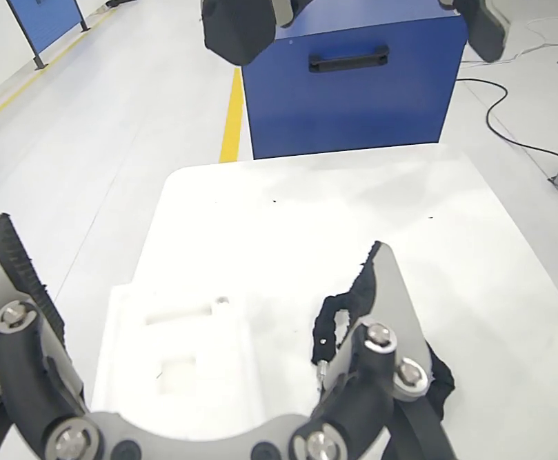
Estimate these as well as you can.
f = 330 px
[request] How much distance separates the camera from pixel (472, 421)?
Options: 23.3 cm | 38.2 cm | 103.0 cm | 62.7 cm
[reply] 38.2 cm
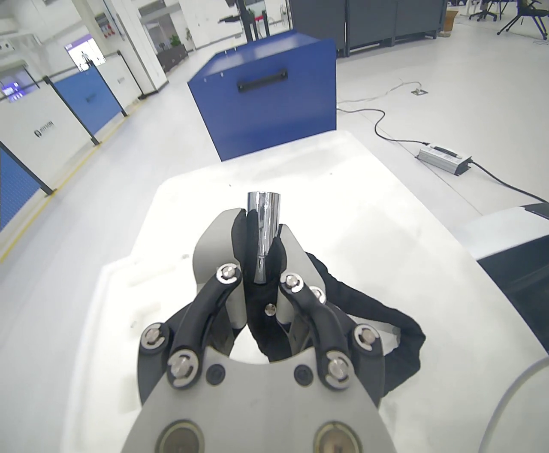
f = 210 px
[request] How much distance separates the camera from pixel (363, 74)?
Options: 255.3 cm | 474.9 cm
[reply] 255.3 cm
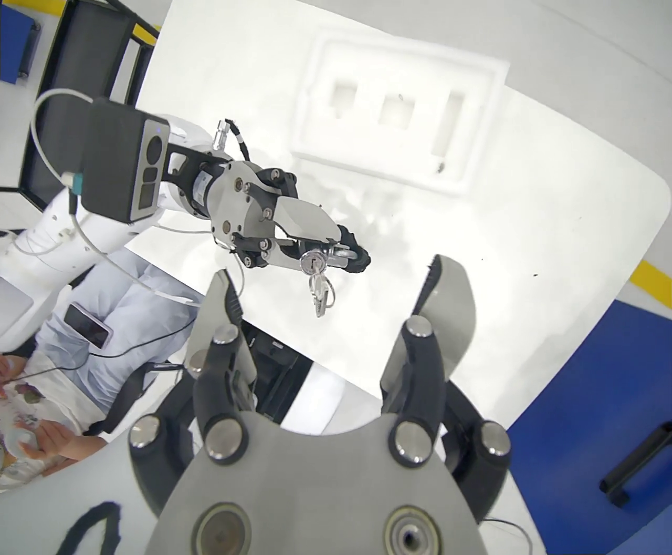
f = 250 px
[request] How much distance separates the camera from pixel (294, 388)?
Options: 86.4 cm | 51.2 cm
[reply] 86.4 cm
